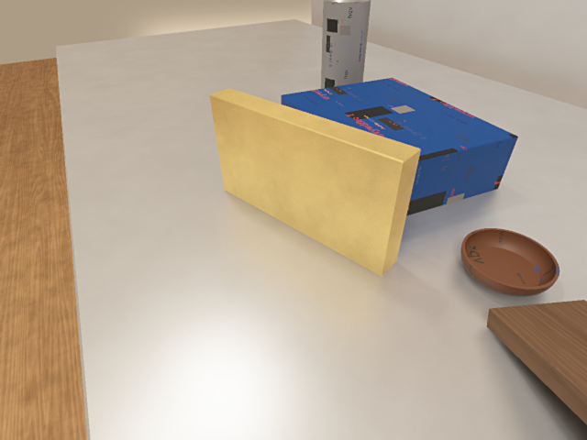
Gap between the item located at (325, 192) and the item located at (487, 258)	4.2 cm
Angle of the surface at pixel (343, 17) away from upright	0 degrees
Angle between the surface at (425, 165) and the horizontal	90 degrees
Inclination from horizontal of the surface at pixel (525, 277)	0 degrees
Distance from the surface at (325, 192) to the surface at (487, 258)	12.6 cm
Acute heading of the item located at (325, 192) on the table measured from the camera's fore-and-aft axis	47 degrees
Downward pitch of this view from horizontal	38 degrees
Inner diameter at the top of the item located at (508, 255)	5.5 cm
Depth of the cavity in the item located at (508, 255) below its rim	1.2 cm
